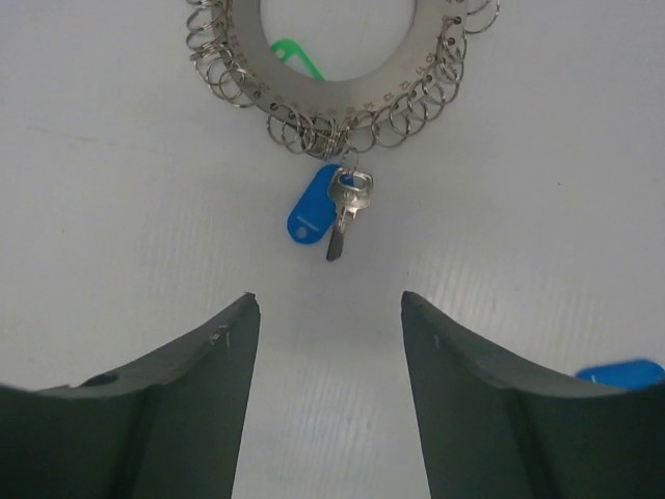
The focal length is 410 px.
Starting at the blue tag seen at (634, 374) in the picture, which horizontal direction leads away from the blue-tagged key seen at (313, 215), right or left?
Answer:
right
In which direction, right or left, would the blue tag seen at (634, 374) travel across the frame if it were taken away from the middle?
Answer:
right
